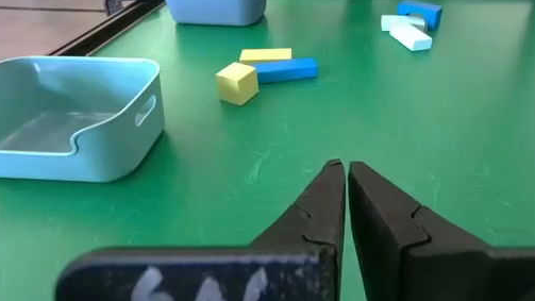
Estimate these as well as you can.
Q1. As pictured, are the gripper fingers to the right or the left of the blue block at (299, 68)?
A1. right

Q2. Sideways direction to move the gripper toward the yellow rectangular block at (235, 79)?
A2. left

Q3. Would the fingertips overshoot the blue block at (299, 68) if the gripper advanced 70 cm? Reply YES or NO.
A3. YES

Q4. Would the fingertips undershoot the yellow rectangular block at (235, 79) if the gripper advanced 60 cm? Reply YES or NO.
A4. NO

